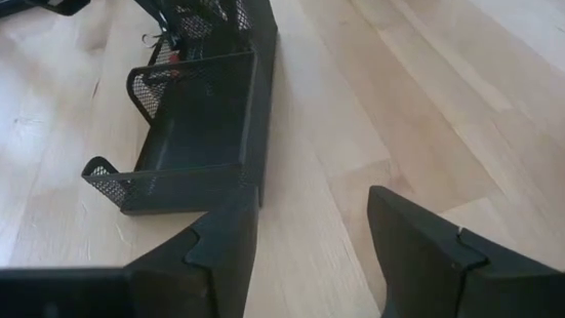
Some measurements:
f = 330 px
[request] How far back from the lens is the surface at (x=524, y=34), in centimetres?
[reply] That's 26.6 cm.
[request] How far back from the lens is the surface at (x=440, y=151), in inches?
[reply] Estimated at 8.7 in.
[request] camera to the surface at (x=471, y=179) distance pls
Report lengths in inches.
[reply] Roughly 8.1 in from the viewpoint.
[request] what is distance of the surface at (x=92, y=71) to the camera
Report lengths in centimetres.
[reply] The depth is 37.7 cm.
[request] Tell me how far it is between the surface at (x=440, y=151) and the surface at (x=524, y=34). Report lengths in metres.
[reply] Roughly 0.143 m.
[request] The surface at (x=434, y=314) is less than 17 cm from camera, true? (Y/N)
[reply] Y
